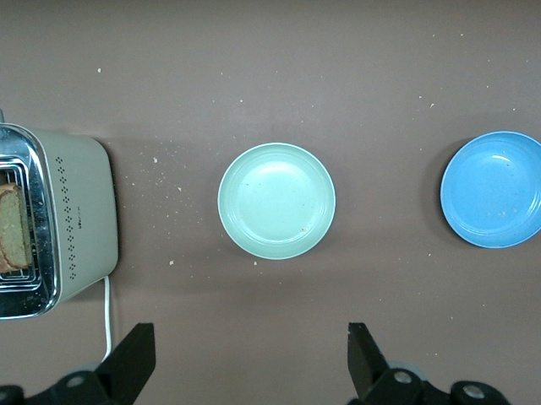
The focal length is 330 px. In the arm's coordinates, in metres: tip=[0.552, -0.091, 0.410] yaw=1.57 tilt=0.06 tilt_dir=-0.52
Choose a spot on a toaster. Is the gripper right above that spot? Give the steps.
Toaster: pixel (61, 170)
Spot straight below the gripper: (274, 208)
Offset right in the image ≈ -0.277 m
Offset up in the image ≈ 0.078 m
Image right, in the arm's axes = (cos(yaw), sin(yaw)) = (cos(1.57), sin(1.57)) = (0.001, 1.000)
Image up, in the arm's axes = (-sin(yaw), cos(yaw)) = (-1.000, 0.001)
Move = offset right × image right + offset up × image up = -0.277 × (0.001, 1.000) + 0.078 × (-1.000, 0.001) = (-0.078, -0.277) m
Goal = tip + move = (0.552, -0.091) + (-0.078, -0.277) = (0.474, -0.368) m
Length of the move = √((-0.078)² + (-0.277)²) = 0.288 m
Lined up (within 0.02 m)? 0.288 ≥ 0.02, so no
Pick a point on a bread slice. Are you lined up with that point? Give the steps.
Bread slice: pixel (15, 255)
Spot straight below the gripper: (274, 208)
Offset right in the image ≈ -0.307 m
Offset up in the image ≈ -0.021 m
Image right, in the arm's axes = (cos(yaw), sin(yaw)) = (cos(1.57), sin(1.57)) = (0.001, 1.000)
Image up, in the arm's axes = (-sin(yaw), cos(yaw)) = (-1.000, 0.001)
Move = offset right × image right + offset up × image up = -0.307 × (0.001, 1.000) + (-0.021) × (-1.000, 0.001) = (0.021, -0.307) m
Goal = tip + move = (0.552, -0.091) + (0.021, -0.307) = (0.573, -0.398) m
Length of the move = √(0.021² + (-0.307)²) = 0.308 m
Lined up (within 0.02 m)? 0.308 ≥ 0.02, so no
